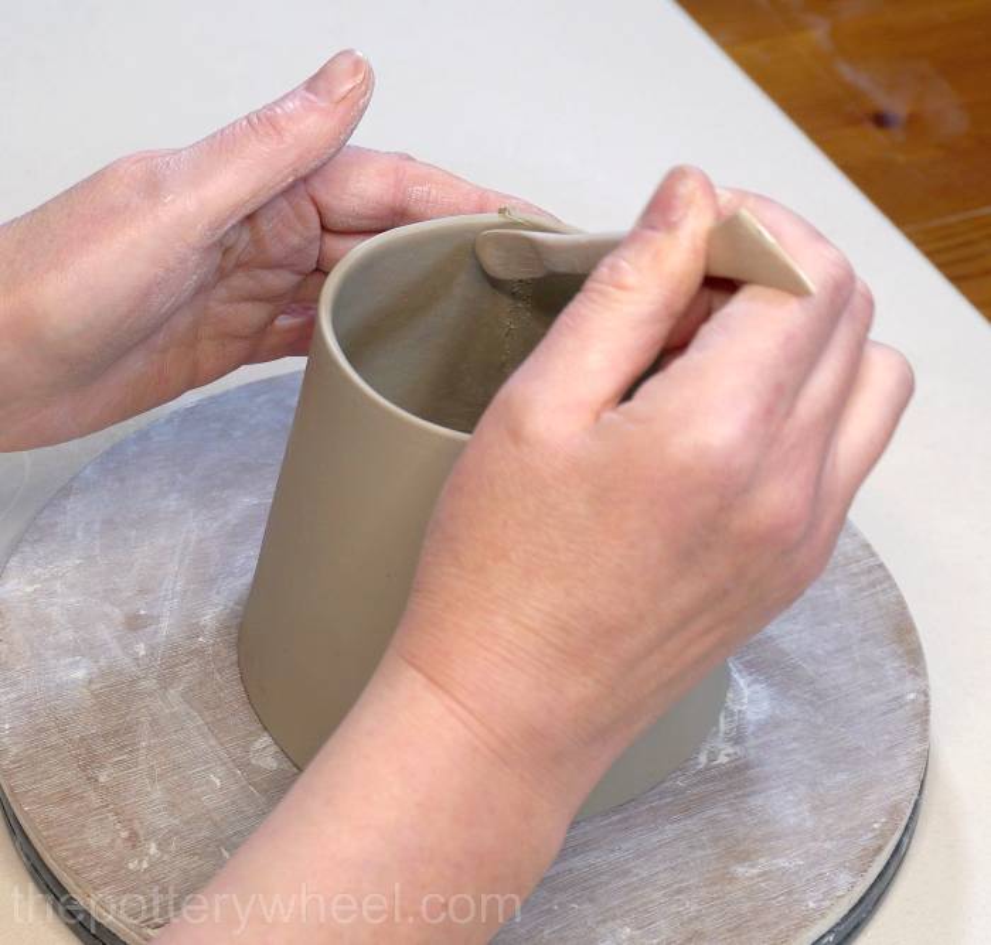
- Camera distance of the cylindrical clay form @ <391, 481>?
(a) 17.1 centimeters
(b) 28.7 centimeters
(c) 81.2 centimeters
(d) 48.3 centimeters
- d
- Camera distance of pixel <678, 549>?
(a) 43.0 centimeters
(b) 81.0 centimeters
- a
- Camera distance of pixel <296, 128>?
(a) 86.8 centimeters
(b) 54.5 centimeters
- b
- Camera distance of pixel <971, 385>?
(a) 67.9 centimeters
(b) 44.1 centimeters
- a
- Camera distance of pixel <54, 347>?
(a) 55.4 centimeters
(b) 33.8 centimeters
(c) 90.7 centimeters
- a
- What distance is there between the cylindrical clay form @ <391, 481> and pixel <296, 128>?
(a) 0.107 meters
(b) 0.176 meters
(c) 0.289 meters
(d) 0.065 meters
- a
